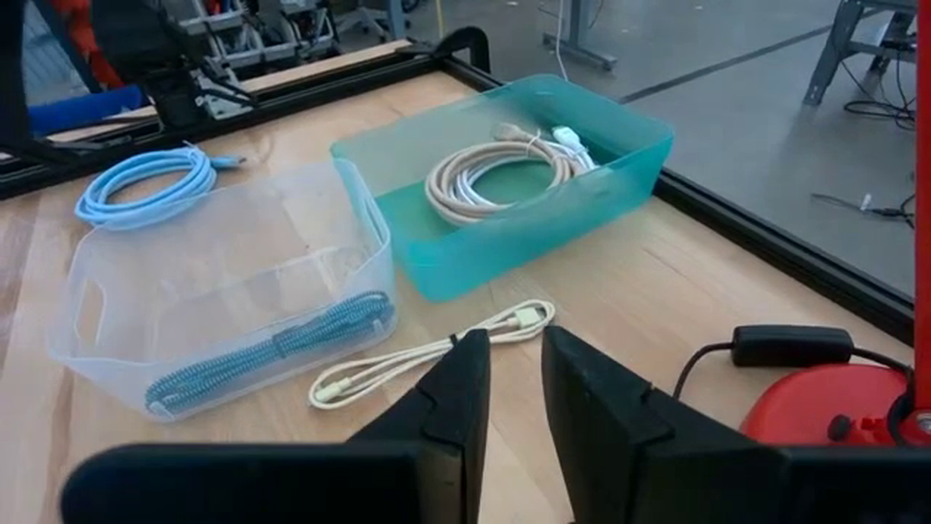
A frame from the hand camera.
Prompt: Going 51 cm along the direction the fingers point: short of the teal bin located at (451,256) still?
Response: no

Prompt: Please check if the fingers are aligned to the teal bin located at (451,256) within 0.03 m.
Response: no

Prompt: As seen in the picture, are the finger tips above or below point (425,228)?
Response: below

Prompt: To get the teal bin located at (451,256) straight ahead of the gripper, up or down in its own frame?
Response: down

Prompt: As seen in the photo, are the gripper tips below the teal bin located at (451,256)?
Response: yes

